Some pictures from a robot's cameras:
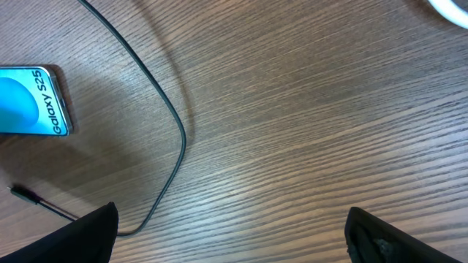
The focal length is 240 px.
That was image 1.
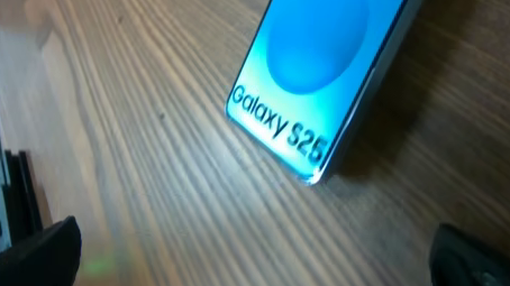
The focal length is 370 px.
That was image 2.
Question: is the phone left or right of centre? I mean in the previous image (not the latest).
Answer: left

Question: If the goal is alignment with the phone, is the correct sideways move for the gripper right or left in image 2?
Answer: right

